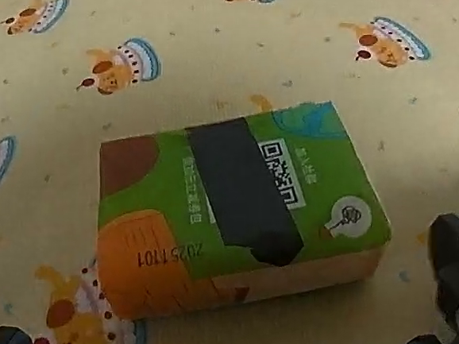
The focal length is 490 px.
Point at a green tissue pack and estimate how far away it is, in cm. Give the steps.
Position in the image: (241, 199)
Opposite edges: (98, 237), (371, 184)
Apparent size = √((371 − 98)² + (237 − 184)²) = 278 px
True size ≈ 7.0 cm
Distance from the camera = focal length × true size / apparent size = 490 × 7.0 / 278 = 12.3 cm
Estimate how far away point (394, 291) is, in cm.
13.0
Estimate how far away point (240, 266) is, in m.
0.11
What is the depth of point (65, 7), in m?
0.25
